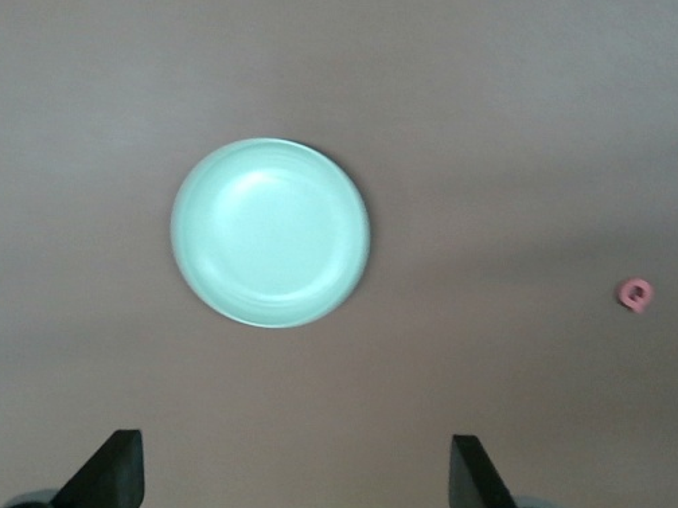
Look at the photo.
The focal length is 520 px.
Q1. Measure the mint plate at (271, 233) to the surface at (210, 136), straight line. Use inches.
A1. Straight line: 4.7 inches.

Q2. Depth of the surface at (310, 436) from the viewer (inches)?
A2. Somewhere near 24.3 inches.

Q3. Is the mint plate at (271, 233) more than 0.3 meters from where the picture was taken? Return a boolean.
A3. True

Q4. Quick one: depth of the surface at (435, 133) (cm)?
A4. Close to 54.6 centimeters.

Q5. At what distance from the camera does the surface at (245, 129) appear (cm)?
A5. It's about 54.3 centimeters away.

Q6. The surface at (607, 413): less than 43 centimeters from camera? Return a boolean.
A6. False

